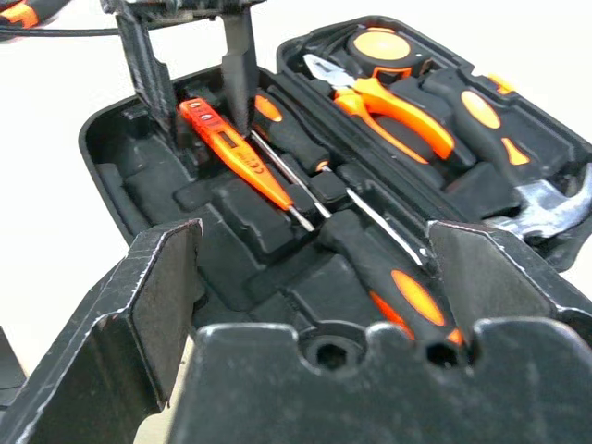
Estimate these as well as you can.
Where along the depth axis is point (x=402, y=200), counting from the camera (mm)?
216
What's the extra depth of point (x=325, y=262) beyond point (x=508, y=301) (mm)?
124
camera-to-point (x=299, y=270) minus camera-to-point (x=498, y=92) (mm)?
-82
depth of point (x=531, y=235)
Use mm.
212
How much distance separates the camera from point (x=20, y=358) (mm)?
166
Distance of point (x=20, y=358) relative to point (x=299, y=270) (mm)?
137
